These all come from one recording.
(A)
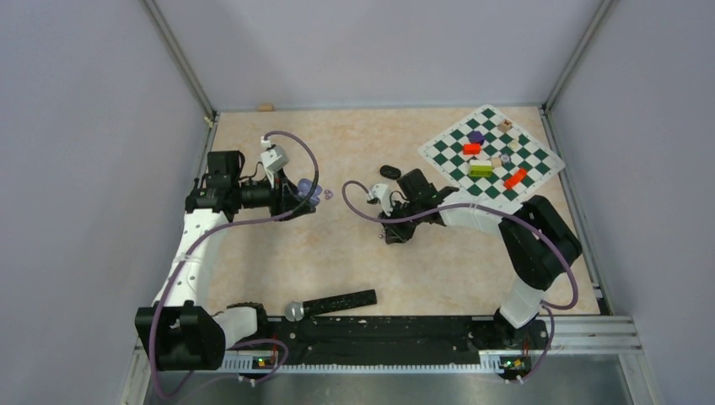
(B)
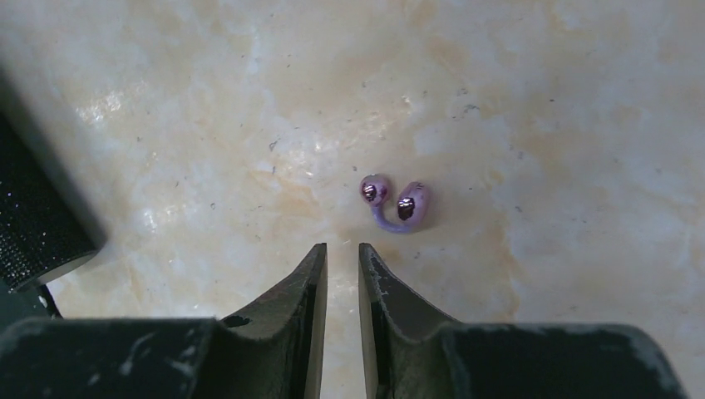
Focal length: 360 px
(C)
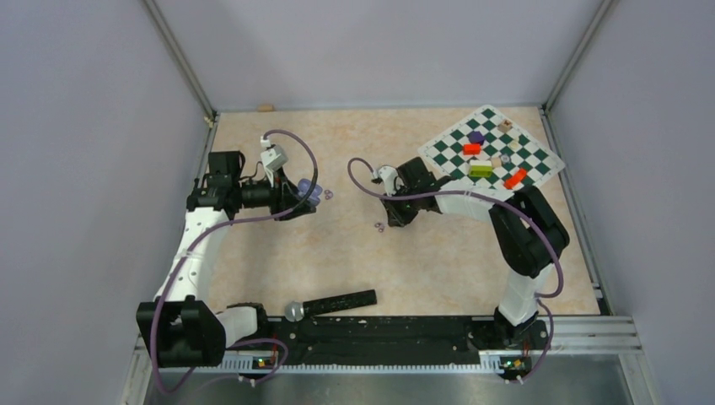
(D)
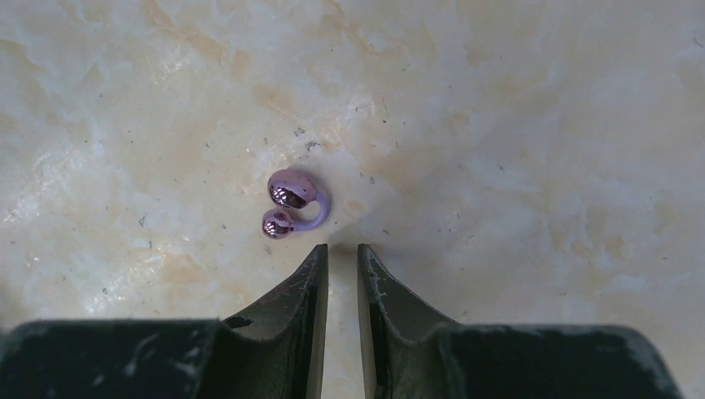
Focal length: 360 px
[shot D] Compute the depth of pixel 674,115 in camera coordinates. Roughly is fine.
Around 124 mm.
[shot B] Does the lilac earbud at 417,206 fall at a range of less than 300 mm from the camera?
Yes.
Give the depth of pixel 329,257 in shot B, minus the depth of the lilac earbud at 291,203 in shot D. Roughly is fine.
28 mm.
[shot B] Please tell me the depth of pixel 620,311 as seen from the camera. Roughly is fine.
Around 147 mm.
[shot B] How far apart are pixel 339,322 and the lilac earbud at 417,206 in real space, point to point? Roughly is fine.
Around 72 mm.
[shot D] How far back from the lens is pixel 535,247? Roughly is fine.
Around 141 mm.
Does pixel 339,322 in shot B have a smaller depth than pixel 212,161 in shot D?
No.
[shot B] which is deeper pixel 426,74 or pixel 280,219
Pixel 280,219.
